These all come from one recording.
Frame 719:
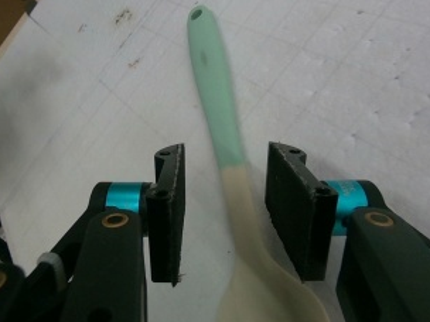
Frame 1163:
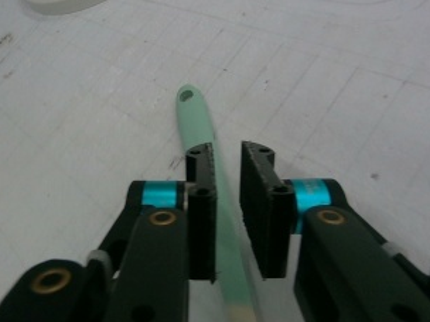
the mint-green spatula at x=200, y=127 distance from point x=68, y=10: 185 millimeters
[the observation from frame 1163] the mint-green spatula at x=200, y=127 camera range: 147 millimeters
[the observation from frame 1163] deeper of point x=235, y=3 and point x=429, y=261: point x=235, y=3
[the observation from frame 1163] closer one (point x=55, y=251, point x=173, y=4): point x=55, y=251
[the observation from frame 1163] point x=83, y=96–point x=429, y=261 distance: 191 millimeters
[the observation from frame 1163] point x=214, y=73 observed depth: 162 millimeters
